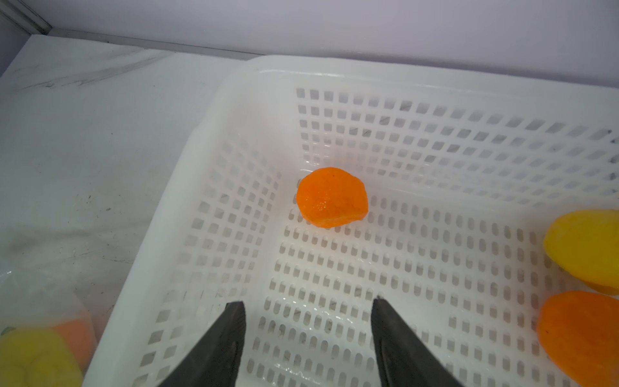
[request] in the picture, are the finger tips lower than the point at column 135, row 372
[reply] No.
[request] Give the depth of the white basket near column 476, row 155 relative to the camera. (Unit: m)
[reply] About 0.164 m from the camera.
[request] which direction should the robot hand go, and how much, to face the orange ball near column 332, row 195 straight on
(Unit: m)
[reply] It needs 0.023 m right and 0.005 m up.
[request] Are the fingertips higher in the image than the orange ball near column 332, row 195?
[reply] No.
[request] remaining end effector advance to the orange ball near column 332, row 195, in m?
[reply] Close to 0.088 m.
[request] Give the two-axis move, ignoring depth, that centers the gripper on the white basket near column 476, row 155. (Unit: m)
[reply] The move is 0.130 m right and 0.034 m up.
